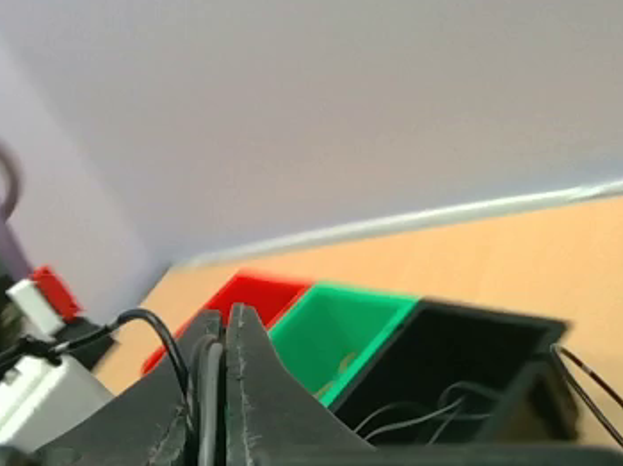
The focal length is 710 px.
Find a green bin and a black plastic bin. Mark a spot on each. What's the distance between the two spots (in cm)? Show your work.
Green bin: pixel (331, 329), depth ≈ 61.1 cm
Black plastic bin: pixel (444, 345), depth ≈ 52.2 cm
Difference in the image plane ≈ 7.3 cm
Depth difference = 61.1 - 52.2 = 8.9 cm
Straight-line distance = √(difference in the image plane² + depth difference²) = √(7.3² + 8.9²) = 11.5 cm
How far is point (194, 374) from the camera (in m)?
0.10
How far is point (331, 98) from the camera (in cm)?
76.1
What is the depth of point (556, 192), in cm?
69.7
